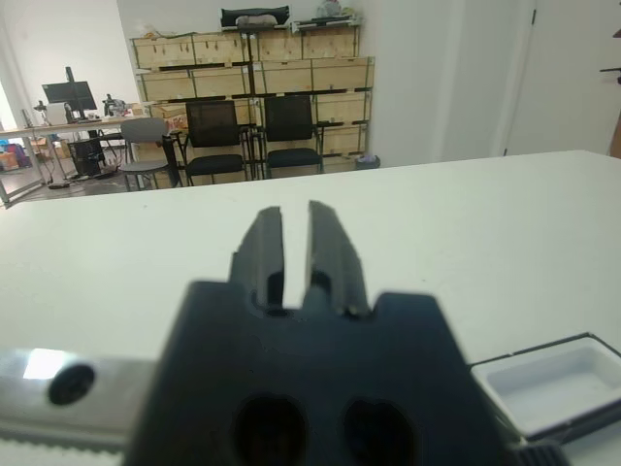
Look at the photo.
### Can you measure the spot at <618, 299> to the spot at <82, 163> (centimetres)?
Straight line: 397.1 centimetres.

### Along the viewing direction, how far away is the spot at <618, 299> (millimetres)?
Approximately 241 millimetres.

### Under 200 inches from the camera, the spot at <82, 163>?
Yes.

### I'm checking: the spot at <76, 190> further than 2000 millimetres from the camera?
Yes.

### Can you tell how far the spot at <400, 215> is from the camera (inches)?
Looks like 17.0 inches.

